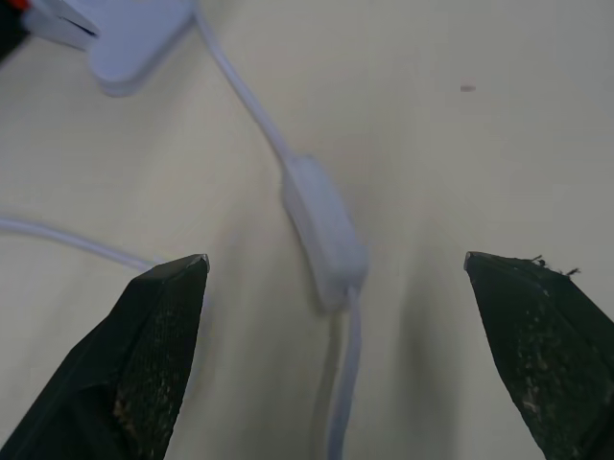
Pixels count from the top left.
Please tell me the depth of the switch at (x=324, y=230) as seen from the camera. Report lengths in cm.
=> 14.4cm
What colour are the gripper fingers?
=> The gripper fingers are very dark, close to black.
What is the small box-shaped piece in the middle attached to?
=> It is attached to a thin cable that runs out of both of its ends.
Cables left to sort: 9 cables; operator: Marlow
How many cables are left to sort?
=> 9 cables
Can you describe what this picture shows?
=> A pale cable with a small box-shaped piece along it lies on a light surface between two gripper fingers, with another pale object partly visible at the top left.
